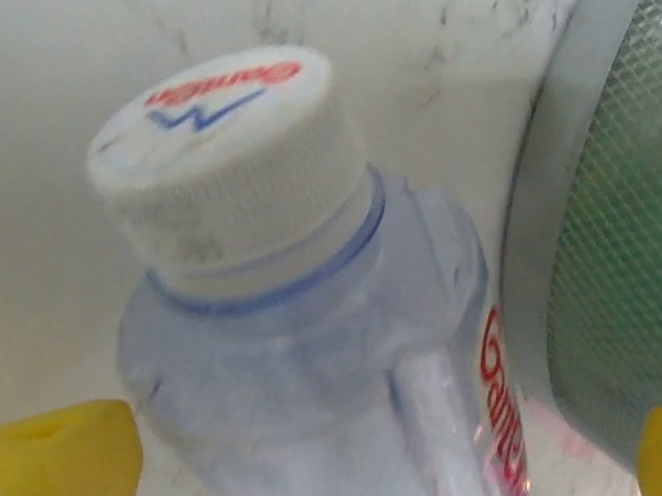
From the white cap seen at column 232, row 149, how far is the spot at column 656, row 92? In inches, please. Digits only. 4.1
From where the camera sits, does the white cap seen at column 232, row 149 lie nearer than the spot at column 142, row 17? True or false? True
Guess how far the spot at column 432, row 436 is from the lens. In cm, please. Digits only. 8.2
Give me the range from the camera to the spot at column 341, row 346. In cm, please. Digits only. 7.1
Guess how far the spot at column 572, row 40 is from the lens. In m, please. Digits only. 0.143
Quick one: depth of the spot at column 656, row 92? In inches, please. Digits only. 4.9
